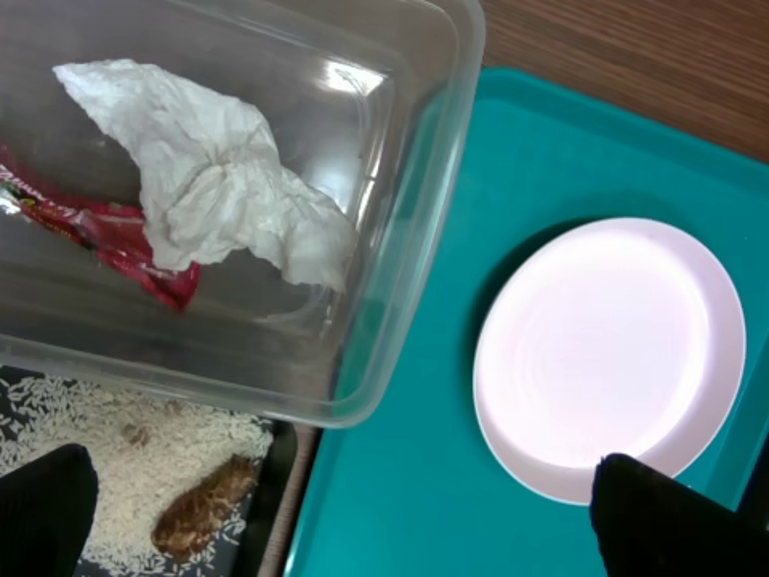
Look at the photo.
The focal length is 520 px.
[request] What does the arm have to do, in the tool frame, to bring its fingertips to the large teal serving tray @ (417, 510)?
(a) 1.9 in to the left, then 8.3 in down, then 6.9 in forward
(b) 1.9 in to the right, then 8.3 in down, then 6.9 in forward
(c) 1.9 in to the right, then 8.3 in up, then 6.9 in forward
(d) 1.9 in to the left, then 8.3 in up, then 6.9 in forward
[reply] b
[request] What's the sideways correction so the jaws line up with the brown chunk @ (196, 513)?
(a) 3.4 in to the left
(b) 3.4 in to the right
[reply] a
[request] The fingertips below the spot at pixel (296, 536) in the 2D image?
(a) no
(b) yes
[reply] a
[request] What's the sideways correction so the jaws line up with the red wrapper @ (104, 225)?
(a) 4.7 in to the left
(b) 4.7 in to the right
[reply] a
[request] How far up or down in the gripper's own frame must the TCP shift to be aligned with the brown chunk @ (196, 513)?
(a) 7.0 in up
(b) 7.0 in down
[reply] b
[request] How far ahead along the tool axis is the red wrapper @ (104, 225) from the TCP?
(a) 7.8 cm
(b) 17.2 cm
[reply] b
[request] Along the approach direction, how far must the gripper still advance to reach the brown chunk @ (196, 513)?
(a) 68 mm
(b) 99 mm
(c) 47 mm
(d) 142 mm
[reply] d
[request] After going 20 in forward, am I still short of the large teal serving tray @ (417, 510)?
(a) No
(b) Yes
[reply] a
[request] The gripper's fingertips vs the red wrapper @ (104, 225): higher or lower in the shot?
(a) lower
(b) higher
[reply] a
